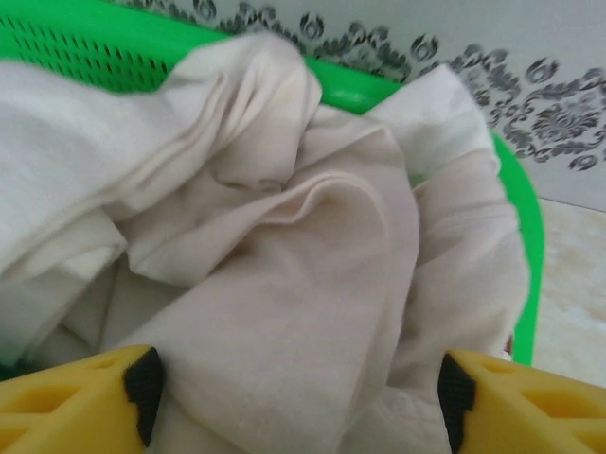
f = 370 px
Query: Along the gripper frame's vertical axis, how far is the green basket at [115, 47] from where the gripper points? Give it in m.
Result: 0.073 meters up
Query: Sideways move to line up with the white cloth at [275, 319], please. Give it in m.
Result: 0.006 meters left
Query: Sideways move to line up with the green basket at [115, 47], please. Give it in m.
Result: 0.103 meters left
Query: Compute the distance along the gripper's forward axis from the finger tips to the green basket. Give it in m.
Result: 0.158 meters
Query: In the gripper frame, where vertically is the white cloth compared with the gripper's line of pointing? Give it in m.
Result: 0.012 meters up
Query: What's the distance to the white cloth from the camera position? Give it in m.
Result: 0.092 meters
